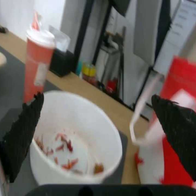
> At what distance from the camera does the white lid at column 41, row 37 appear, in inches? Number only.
13.7
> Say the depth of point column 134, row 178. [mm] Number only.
414
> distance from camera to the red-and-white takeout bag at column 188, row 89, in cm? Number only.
20.9
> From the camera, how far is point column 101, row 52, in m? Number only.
1.777
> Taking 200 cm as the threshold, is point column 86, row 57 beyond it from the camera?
No
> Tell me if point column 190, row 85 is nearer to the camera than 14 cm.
No
